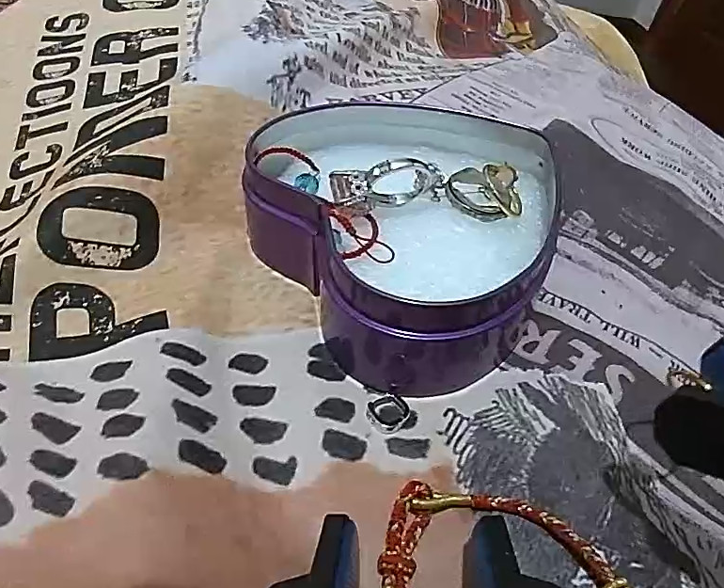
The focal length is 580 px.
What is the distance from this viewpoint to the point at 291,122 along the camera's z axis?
0.188 m

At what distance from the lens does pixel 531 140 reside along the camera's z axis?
0.189 metres

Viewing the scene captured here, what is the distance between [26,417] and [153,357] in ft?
0.117

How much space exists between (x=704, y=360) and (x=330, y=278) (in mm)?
97

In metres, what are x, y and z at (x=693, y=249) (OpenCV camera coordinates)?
(0.131, -0.022, 0.205)

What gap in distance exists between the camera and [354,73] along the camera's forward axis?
0.883 feet

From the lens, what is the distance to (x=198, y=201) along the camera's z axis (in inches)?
7.53

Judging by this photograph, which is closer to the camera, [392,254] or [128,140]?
[392,254]

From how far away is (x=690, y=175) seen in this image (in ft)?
0.792

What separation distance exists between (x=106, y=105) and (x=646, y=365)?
0.735ft

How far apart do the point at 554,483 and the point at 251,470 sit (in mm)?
75

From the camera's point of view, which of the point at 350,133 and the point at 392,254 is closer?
the point at 392,254

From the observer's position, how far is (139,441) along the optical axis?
0.116 meters

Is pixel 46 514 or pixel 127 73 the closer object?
pixel 46 514

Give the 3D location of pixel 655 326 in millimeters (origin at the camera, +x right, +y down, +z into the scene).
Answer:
(95, 8, 172)

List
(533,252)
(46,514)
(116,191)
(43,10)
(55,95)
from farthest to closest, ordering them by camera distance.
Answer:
(43,10), (55,95), (116,191), (533,252), (46,514)

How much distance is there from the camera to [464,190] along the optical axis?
18.0 cm

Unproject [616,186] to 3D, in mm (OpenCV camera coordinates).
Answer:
(106, -49, 226)

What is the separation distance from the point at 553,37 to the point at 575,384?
0.306 m

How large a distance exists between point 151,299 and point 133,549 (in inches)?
3.16

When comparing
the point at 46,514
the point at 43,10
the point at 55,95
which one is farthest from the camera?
the point at 43,10

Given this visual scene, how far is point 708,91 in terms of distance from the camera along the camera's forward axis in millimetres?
1702

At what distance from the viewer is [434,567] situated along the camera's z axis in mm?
117
